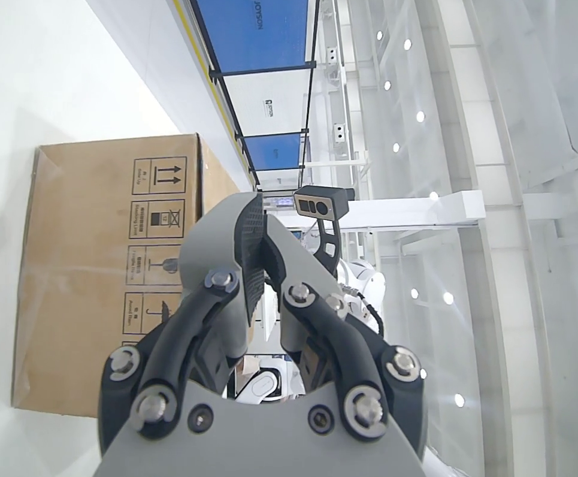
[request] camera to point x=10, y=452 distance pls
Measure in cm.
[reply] Roughly 21.4 cm.
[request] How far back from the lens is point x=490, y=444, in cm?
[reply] Looks like 475.7 cm.
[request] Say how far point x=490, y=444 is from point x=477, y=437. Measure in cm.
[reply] Roughly 19.9 cm in a straight line.
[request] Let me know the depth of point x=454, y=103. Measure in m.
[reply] I'd estimate 4.957 m.
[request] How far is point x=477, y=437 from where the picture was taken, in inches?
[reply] That's 193.4 in.
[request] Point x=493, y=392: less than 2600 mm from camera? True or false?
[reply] False
